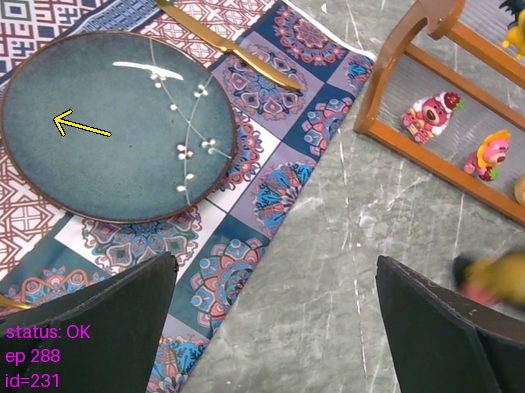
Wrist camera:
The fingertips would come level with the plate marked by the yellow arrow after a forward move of 207 mm.
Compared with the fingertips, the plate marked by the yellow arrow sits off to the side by 223 mm to the left.
